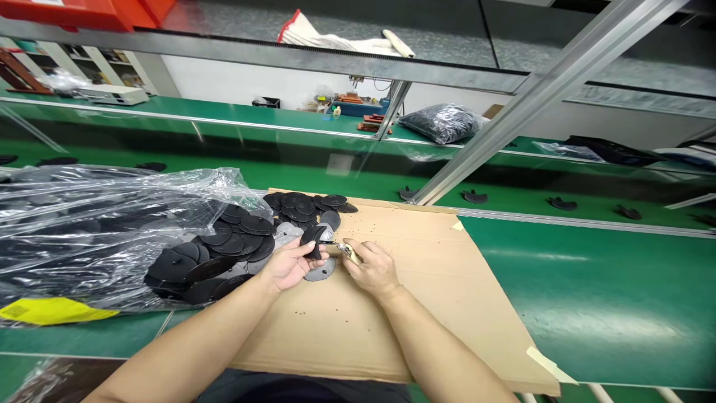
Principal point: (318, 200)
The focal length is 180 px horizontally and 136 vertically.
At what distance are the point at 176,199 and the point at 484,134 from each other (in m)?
0.57

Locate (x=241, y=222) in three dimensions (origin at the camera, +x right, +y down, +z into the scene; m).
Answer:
(-0.160, 0.061, 0.366)

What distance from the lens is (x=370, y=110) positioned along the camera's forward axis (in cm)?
126.6

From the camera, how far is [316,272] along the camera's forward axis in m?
0.34

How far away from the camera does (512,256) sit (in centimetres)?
43.6

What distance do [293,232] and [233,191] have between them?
0.18 m

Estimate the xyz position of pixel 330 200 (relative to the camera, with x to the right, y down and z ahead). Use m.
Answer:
(0.036, 0.002, 0.491)

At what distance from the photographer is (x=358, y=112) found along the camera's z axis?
1.29m

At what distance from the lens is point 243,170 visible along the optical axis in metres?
2.87

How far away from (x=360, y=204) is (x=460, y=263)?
286mm

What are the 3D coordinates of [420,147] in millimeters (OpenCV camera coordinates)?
(601, -410, 1023)

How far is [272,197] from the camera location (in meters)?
0.48

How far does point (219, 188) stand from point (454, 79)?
0.45m

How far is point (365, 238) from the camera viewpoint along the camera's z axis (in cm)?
43.1

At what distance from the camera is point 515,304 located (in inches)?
13.86

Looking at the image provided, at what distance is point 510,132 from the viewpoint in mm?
298
